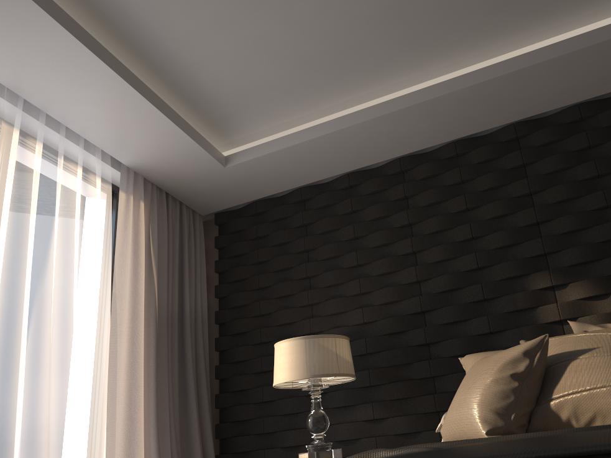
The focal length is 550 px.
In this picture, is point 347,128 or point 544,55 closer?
point 544,55

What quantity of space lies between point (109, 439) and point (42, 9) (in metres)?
2.19

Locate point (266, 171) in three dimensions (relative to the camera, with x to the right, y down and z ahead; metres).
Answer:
(-0.27, -0.41, 3.88)

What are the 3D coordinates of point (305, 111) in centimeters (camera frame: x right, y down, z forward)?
(0, -76, 353)

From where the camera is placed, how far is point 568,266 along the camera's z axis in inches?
119

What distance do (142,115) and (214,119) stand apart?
514mm

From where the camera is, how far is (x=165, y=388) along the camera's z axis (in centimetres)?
355

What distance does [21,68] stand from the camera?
2.78 m

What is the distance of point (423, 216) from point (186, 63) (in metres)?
1.72

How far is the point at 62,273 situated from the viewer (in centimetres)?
308

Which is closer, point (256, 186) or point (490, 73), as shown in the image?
point (490, 73)

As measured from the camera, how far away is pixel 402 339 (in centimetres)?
342

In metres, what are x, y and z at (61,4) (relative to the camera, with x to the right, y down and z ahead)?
(-1.11, -1.04, 2.64)

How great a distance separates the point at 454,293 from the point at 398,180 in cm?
90

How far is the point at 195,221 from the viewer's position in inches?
175

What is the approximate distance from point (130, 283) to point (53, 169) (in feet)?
2.74

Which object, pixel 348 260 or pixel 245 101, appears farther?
pixel 348 260

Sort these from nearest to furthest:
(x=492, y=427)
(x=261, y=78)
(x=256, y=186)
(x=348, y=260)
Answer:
(x=492, y=427), (x=261, y=78), (x=348, y=260), (x=256, y=186)

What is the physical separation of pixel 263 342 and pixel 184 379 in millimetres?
565

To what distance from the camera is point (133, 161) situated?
3665 mm

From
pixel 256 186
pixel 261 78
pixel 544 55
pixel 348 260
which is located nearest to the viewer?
pixel 544 55

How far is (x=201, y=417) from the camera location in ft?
12.7

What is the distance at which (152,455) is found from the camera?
10.7 feet
